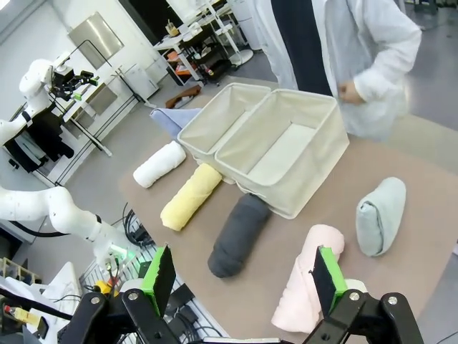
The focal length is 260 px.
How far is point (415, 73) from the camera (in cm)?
174.3
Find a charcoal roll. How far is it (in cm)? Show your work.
Location: (237, 235)
Edges: (216, 276), (259, 198)
Apparent span = √((259 - 216)² + (276 - 198)²) = 89 px
Real span ≈ 20.7 cm
Depth = focal length · real span / apparent span = 260 · 20.7 / 89 = 60.5 cm
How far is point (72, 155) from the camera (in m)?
3.73
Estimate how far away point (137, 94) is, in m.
4.00
